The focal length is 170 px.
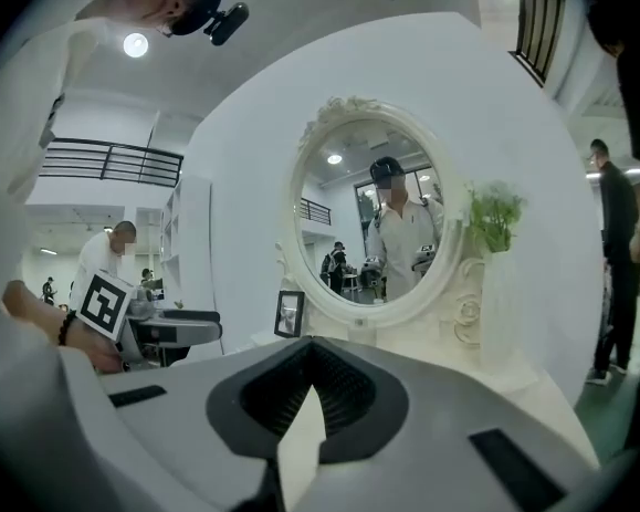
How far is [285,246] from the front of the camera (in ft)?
1.940

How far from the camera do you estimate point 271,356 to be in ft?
0.255

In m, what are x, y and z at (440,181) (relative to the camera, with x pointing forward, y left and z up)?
(0.333, -0.289, 0.177)

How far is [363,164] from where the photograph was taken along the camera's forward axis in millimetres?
473

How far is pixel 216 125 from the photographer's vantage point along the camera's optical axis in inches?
56.33

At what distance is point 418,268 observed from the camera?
384 millimetres

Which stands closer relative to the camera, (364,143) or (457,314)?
(457,314)

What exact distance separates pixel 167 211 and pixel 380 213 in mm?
2080

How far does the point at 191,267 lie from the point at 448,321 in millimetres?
1473

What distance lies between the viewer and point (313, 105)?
563 millimetres

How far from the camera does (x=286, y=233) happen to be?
59.6 cm

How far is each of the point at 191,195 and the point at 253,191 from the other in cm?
78.9

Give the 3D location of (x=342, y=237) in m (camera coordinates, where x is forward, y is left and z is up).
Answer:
(0.525, -0.070, 0.060)

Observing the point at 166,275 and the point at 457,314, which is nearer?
the point at 457,314

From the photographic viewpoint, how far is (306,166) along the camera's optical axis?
57.6 cm

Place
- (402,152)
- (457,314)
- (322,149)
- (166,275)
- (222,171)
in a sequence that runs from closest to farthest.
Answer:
(457,314) < (402,152) < (322,149) < (222,171) < (166,275)

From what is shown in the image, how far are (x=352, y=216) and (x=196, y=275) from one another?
48.27 inches

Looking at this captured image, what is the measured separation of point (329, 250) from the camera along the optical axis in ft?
1.797

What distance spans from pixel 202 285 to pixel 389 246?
1.321 metres

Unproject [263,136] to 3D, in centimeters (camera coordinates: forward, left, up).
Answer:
(77.2, 30.3, 65.5)

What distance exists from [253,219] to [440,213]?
76.7 centimetres

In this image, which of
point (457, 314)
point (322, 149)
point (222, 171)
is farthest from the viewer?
point (222, 171)
